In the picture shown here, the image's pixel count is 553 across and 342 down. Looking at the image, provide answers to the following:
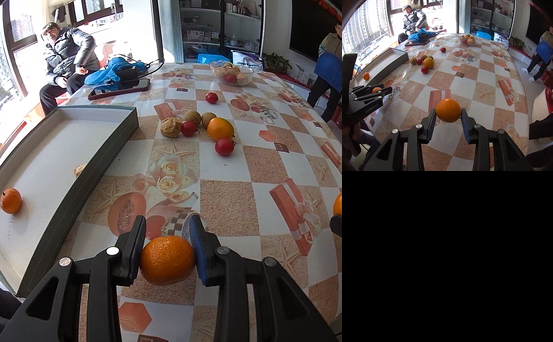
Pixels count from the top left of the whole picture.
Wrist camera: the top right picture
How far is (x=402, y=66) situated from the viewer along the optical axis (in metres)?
0.275

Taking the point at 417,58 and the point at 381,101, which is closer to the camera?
the point at 381,101

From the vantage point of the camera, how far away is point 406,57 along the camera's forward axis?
0.290m

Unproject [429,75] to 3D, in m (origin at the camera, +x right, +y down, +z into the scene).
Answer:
(-0.056, -0.043, 0.238)

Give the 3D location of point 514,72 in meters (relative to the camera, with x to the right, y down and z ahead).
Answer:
(0.271, -0.071, 0.245)

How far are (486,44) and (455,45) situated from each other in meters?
0.214

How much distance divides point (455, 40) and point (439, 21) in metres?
0.950

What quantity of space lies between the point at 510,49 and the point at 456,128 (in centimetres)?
199.3

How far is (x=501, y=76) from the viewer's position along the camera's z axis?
0.235 m

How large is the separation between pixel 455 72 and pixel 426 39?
0.369 meters

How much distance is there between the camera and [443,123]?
154 mm

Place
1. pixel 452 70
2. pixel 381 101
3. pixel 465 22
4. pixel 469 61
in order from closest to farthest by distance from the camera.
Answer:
pixel 381 101
pixel 452 70
pixel 469 61
pixel 465 22

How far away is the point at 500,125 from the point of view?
143 mm

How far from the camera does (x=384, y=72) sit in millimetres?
229

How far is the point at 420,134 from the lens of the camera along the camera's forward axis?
6.6cm

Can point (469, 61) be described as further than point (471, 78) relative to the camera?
Yes

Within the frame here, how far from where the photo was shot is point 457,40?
425 millimetres
